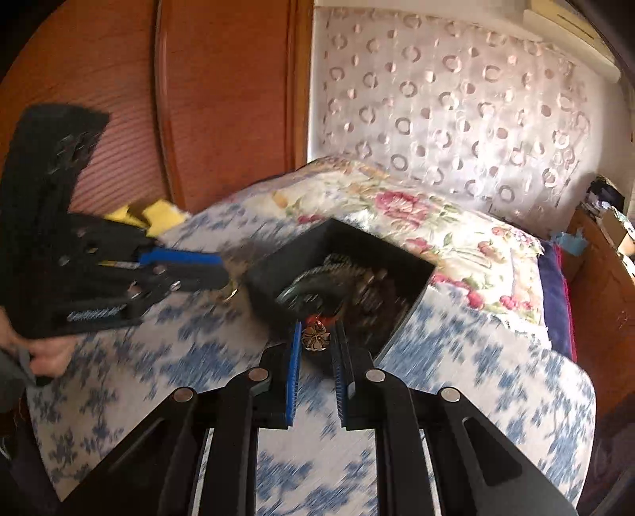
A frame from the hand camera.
From where the picture was taken, pixel (330, 388) is about 179 millimeters away.
Relative to the camera, pixel (317, 147) is deeper than pixel (247, 170) by 1080 millimeters.
The direct distance between pixel (247, 170) and pixel (330, 388) works out to 1111 millimeters.
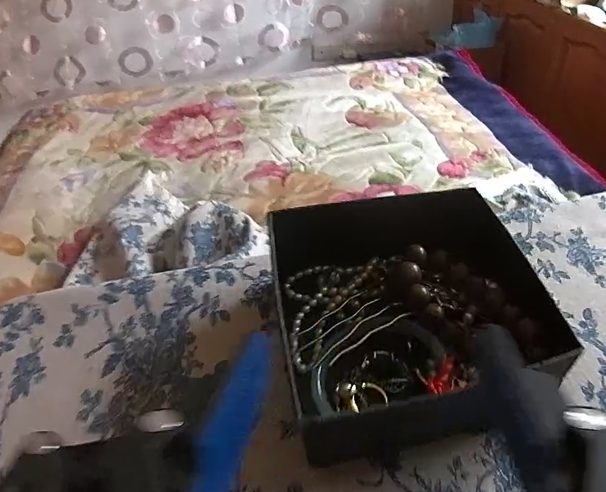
From where the picture was taken, pixel (405, 105) is about 1106 millimeters away.
Relative to the camera, pixel (293, 63) is deeper than pixel (531, 119) by 935 millimeters.
The direct distance between pixel (418, 455) and pixel (405, 105) works out to 1061 millimeters.
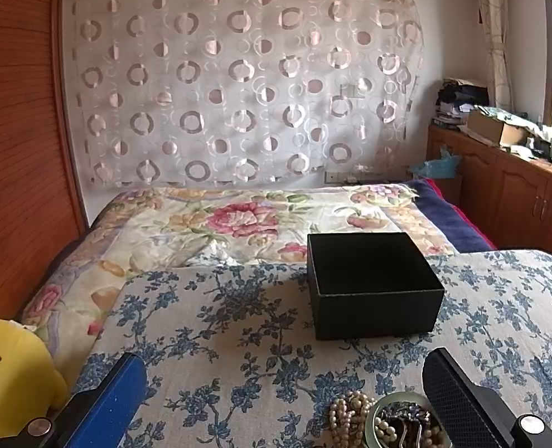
From where the picture was taken, pixel (405, 196) is about 1454 millimeters away.
Relative to the camera, pixel (292, 13) is deeper than pixel (95, 287) by 1060 millimeters.
The direct distance between pixel (439, 73) and pixel (292, 13) works out to 1081 millimeters.
